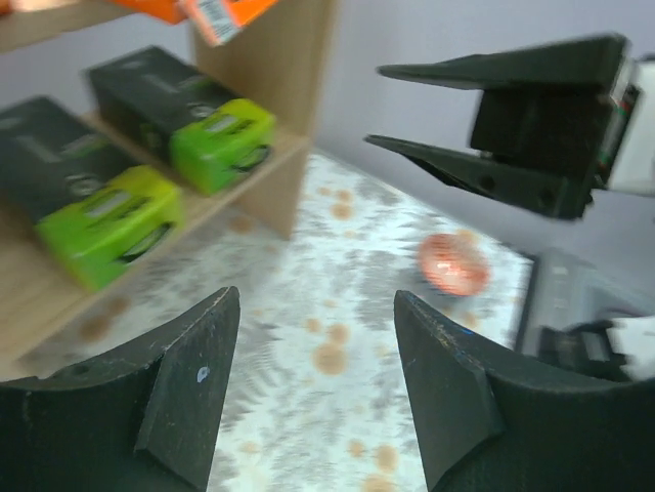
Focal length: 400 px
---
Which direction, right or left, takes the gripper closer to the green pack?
left

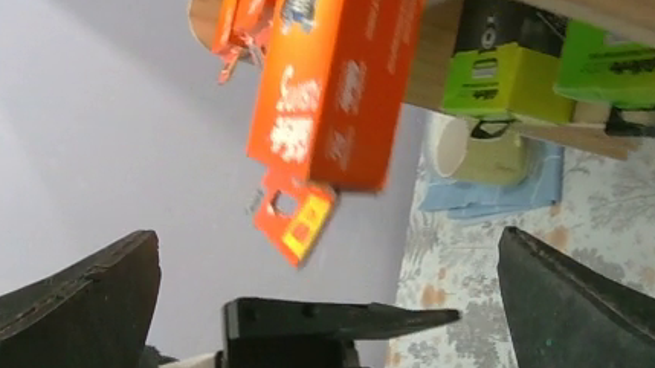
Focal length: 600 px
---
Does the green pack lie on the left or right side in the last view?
right

